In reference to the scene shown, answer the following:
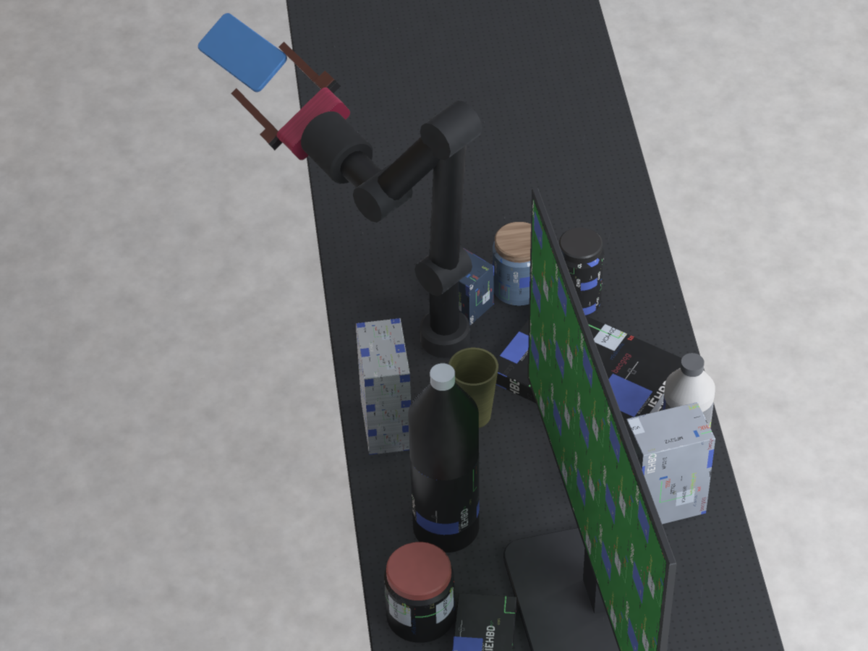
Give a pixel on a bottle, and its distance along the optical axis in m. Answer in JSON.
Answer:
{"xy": [444, 463], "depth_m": 2.625}

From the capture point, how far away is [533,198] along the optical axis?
8.346 ft

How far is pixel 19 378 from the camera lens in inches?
164.40

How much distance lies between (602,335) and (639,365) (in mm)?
75

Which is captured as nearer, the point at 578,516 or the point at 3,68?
the point at 578,516

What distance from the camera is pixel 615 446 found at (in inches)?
91.59

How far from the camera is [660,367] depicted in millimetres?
2935

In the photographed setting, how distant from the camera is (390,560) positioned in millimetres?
2628

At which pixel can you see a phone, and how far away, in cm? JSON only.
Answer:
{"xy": [242, 52], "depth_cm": 297.3}

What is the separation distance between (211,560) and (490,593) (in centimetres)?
125.1

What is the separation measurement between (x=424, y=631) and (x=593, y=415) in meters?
0.41

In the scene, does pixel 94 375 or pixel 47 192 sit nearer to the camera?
pixel 94 375

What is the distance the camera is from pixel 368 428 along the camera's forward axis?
9.297 feet

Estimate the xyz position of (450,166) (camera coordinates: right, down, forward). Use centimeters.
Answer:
(2.1, -20.4, 271.2)

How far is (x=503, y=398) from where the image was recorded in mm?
2939

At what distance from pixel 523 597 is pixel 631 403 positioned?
34.4 centimetres

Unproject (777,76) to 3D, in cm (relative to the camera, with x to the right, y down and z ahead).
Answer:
(77.0, -55.8, 472.9)

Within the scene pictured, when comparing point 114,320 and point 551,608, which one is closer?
point 551,608

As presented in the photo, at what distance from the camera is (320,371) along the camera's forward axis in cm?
417.4
